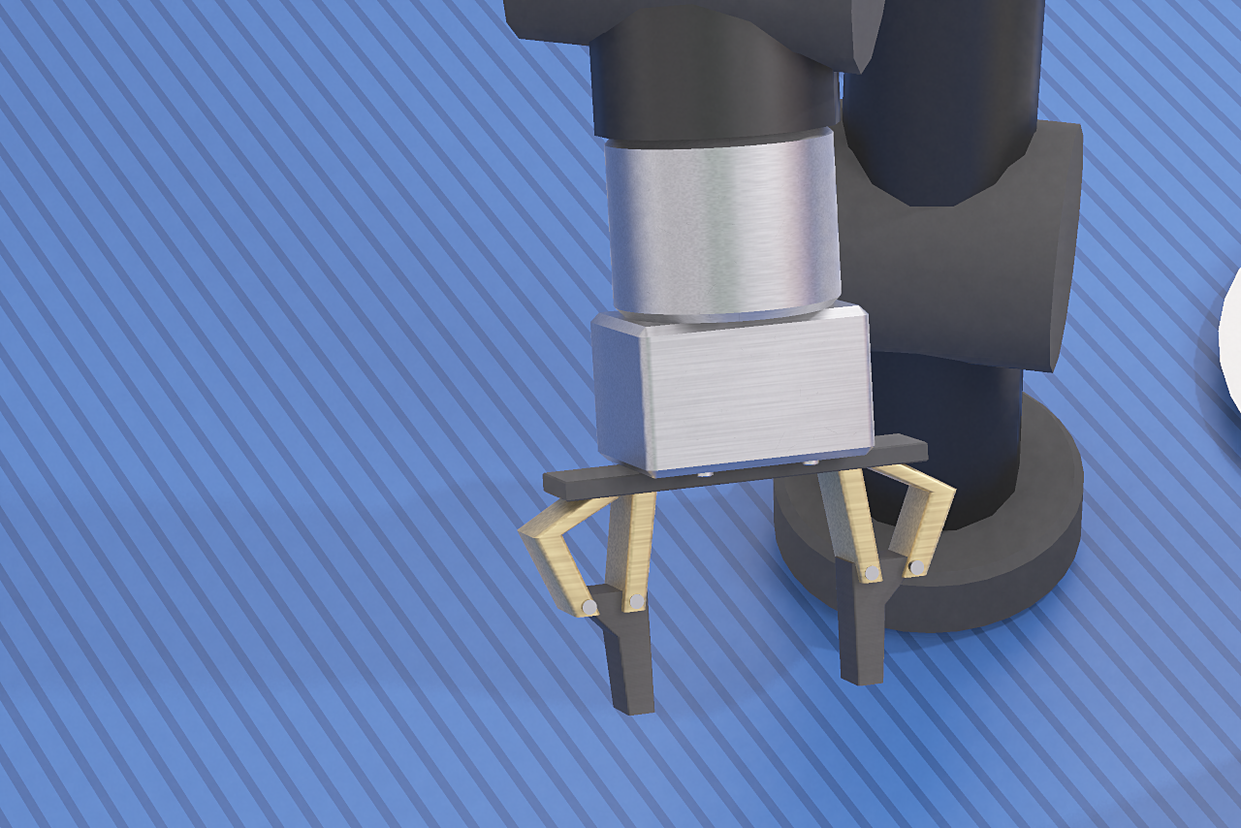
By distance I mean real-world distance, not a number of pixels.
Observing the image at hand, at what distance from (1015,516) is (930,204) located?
0.564 feet

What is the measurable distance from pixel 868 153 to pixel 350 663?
306 mm

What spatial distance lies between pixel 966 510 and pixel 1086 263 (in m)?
0.210

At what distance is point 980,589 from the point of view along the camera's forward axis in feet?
5.980

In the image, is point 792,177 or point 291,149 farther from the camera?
point 291,149

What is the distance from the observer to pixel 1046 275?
1.718 metres

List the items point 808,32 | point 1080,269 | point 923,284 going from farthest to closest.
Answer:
1. point 1080,269
2. point 923,284
3. point 808,32

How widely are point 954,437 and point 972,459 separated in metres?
0.017

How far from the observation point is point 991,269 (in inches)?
67.79

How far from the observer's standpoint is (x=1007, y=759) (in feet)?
5.879

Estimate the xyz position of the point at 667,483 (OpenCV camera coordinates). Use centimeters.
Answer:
(1.4, 2.1, 136.8)

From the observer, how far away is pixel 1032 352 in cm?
174.3

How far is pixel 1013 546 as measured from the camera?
5.994ft

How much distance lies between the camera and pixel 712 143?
134.0 centimetres

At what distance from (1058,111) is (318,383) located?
0.369 metres

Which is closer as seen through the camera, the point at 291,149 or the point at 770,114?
the point at 770,114

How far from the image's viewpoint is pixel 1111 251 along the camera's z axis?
2004mm

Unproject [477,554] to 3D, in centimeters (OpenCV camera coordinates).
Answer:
(-5.9, 5.8, 188.3)

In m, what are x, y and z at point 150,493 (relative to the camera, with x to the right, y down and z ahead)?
(-0.197, 0.034, 1.915)

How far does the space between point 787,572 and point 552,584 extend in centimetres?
50.7

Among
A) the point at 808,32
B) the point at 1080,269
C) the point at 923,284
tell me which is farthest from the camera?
the point at 1080,269

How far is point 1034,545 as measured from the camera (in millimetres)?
1828
